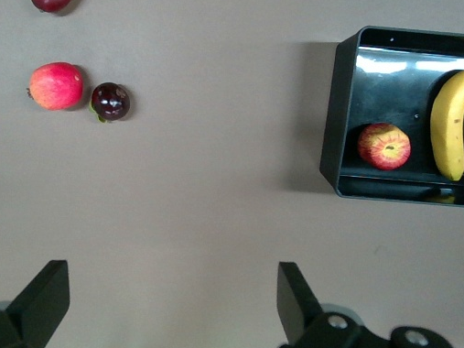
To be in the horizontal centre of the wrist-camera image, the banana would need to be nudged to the left.
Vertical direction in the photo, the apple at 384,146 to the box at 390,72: up.
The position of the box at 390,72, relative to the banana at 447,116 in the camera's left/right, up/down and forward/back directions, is 7.4 cm to the left, 7.5 cm up and 2.9 cm forward.
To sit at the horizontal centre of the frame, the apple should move left.
